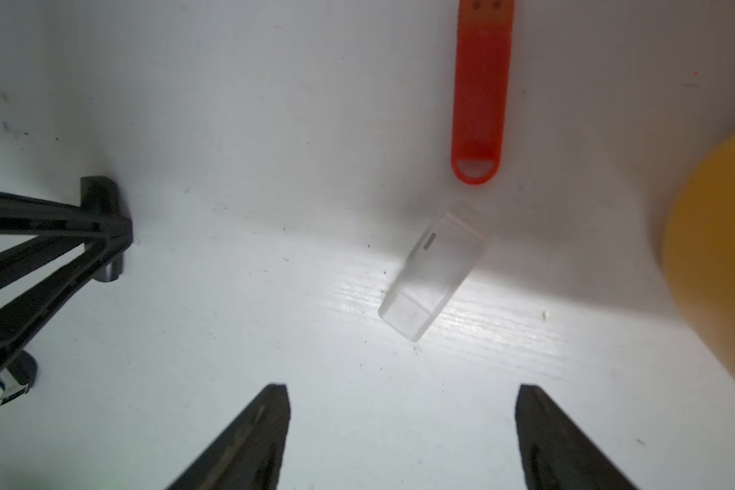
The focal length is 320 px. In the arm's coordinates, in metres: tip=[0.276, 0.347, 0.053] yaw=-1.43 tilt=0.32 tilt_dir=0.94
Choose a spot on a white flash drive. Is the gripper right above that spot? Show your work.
White flash drive: pixel (431, 277)
Spot straight below the gripper: (418, 324)
Offset right in the image ≈ 0.005 m
Offset up in the image ≈ 0.021 m
Image right, in the arm's axes = (cos(yaw), sin(yaw)) = (cos(-1.43), sin(-1.43)) = (0.140, -0.990)
Image up, in the arm's axes = (-sin(yaw), cos(yaw)) = (0.990, 0.140)
Move = offset right × image right + offset up × image up = 0.005 × (0.140, -0.990) + 0.021 × (0.990, 0.140) = (0.021, -0.002) m
Target = tip + move = (0.276, 0.347) + (0.021, -0.002) = (0.297, 0.345) m
Distance to move = √(0.021² + (-0.002)²) = 0.021 m
Lined up (within 0.02 m)? 0.021 ≥ 0.02, so no
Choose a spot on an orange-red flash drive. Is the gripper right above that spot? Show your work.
Orange-red flash drive: pixel (480, 72)
Spot straight below the gripper: (418, 324)
Offset right in the image ≈ 0.020 m
Offset up in the image ≈ 0.090 m
Image right, in the arm's axes = (cos(yaw), sin(yaw)) = (cos(-1.43), sin(-1.43)) = (0.140, -0.990)
Image up, in the arm's axes = (-sin(yaw), cos(yaw)) = (0.990, 0.140)
Move = offset right × image right + offset up × image up = 0.020 × (0.140, -0.990) + 0.090 × (0.990, 0.140) = (0.092, -0.007) m
Target = tip + move = (0.276, 0.347) + (0.092, -0.007) = (0.368, 0.340) m
Distance to move = √(0.092² + (-0.007)²) = 0.092 m
Lined up (within 0.02 m)? 0.092 ≥ 0.02, so no
